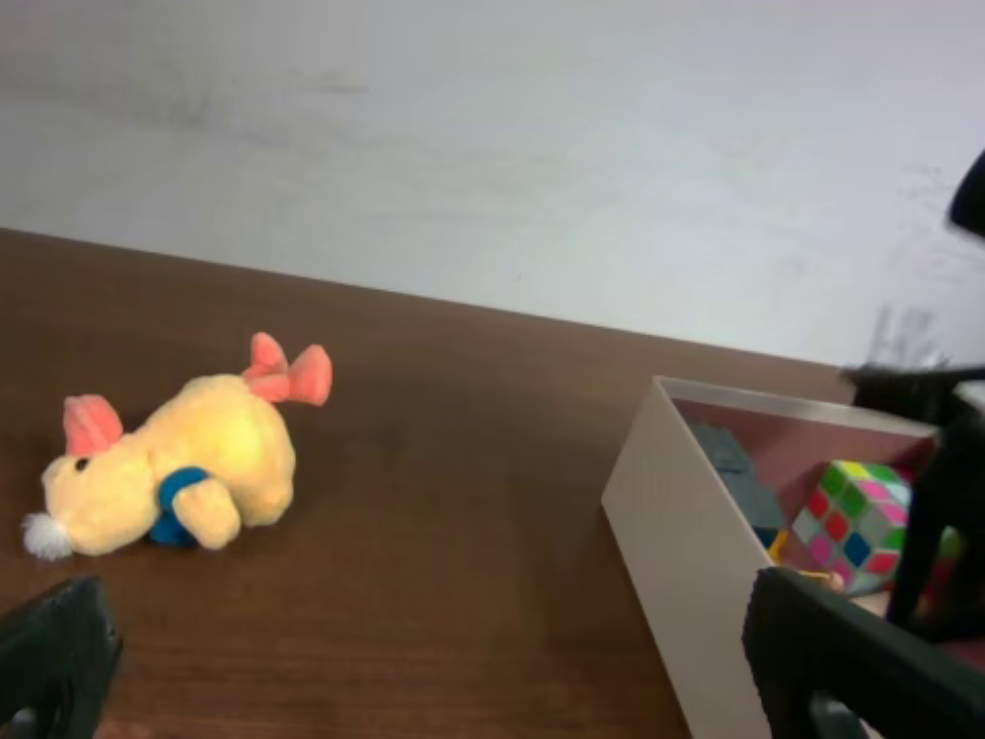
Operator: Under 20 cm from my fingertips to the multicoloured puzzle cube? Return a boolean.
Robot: false
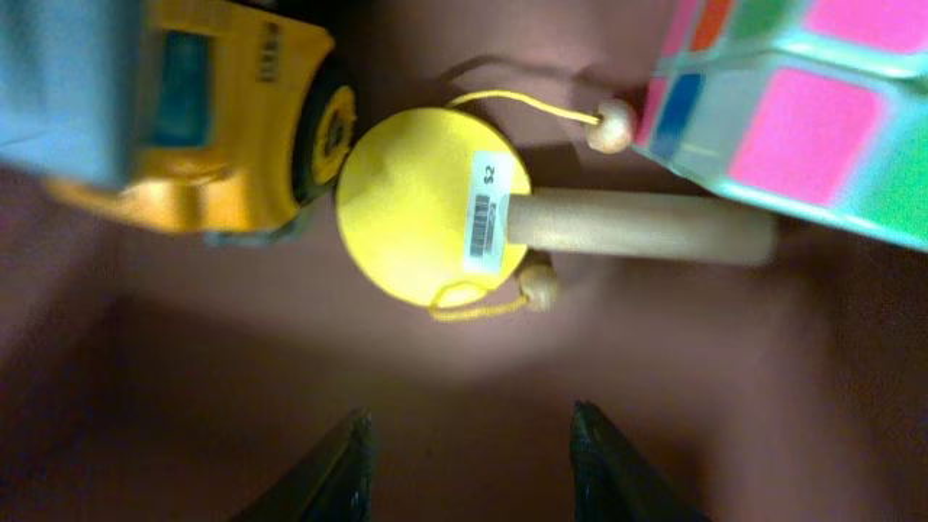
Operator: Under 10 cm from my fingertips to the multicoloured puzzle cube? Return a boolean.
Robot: true
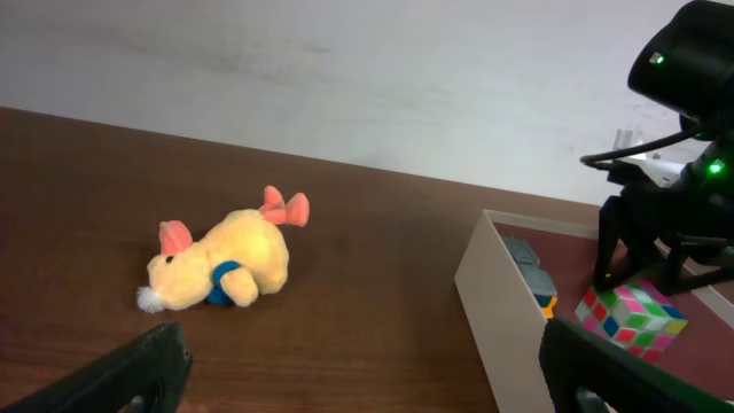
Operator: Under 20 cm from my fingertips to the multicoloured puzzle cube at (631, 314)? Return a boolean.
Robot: false
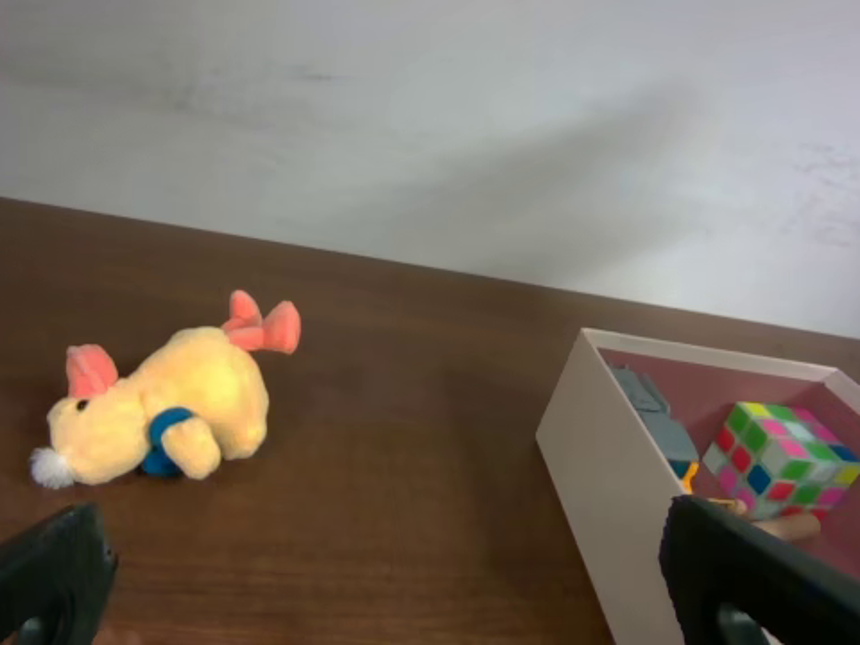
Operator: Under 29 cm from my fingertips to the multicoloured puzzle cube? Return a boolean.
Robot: false
